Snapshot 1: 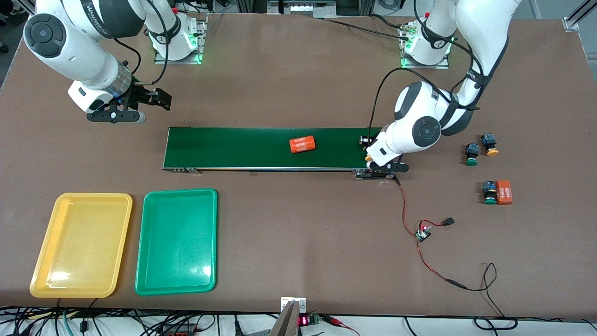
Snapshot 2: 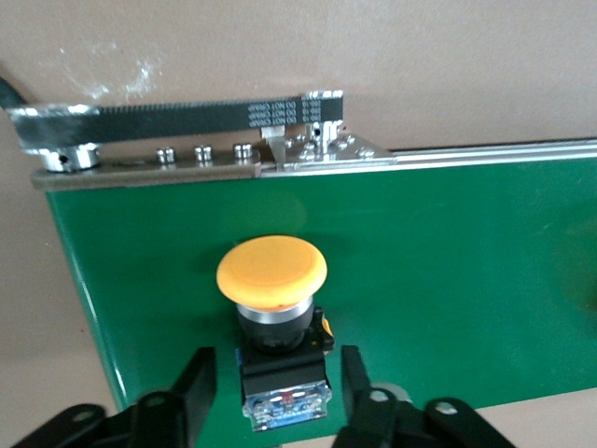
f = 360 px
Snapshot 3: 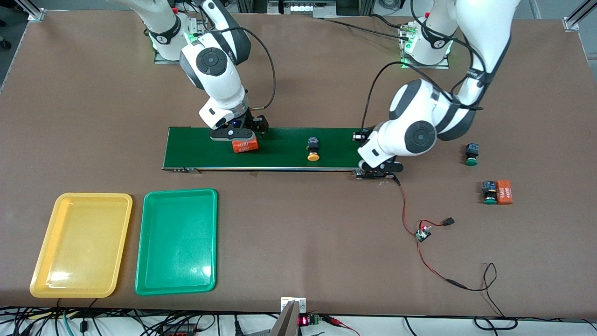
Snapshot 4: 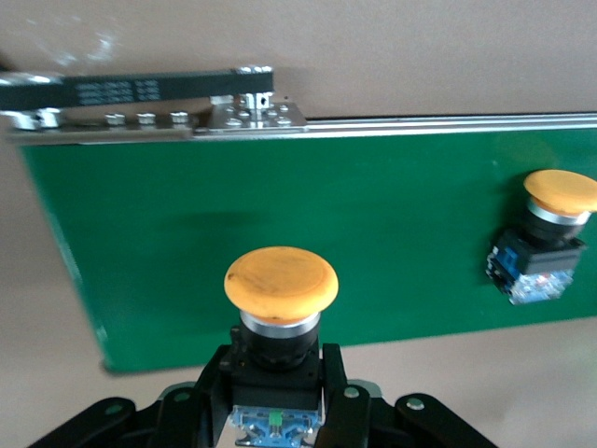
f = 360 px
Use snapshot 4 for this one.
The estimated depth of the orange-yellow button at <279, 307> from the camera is 11.1 cm.
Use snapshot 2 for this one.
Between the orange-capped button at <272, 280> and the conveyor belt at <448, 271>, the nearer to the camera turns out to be the orange-capped button.
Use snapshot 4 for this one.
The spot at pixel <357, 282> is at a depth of 22.3 cm.
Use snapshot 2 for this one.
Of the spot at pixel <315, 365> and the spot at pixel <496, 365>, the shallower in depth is the spot at pixel <315, 365>.
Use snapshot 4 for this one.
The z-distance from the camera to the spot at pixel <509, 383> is 43.0 cm.
